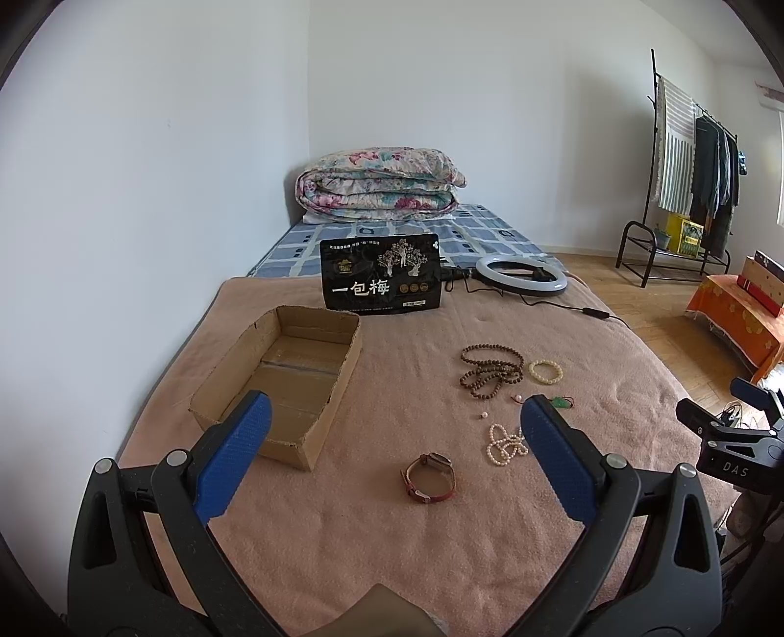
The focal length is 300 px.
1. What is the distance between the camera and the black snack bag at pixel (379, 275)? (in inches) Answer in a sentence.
The black snack bag at pixel (379, 275) has a depth from the camera of 23.3 in.
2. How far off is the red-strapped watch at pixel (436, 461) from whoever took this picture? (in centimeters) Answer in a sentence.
The z-distance from the camera to the red-strapped watch at pixel (436, 461) is 30.6 cm.
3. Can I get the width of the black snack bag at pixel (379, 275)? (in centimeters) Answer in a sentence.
The black snack bag at pixel (379, 275) measures 15.2 cm across.
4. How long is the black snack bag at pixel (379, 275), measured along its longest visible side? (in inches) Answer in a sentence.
The estimate for the length of the black snack bag at pixel (379, 275) is 9.2 in.
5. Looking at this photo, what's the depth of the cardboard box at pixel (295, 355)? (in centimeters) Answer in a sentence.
Relative to the camera, the cardboard box at pixel (295, 355) sits at a depth of 48.0 cm.
